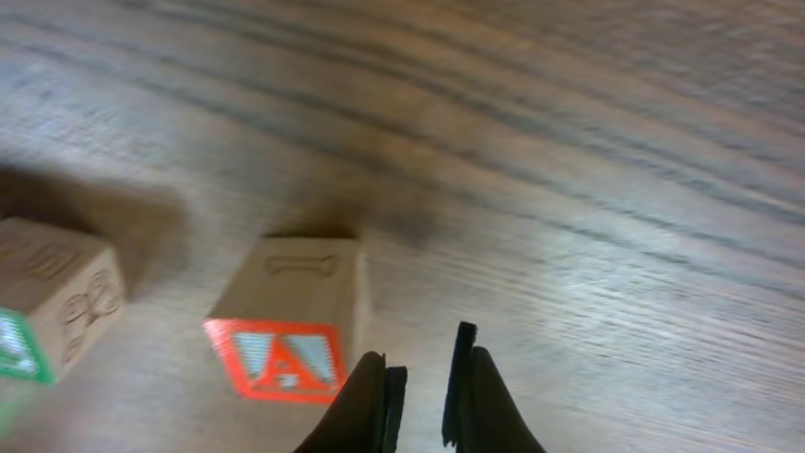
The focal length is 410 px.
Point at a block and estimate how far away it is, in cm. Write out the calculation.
Location: (63, 300)
Edges: (62, 229), (62, 376)
Size in pixels = 376 - 229 = 147 px
Actual size ≈ 4.1 cm
Depth = focal length * actual size / size in pixels = 410 * 4.1 / 147 = 11.4 cm
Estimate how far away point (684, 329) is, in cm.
11.7
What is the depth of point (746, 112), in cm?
8.2
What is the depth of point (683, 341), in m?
0.120
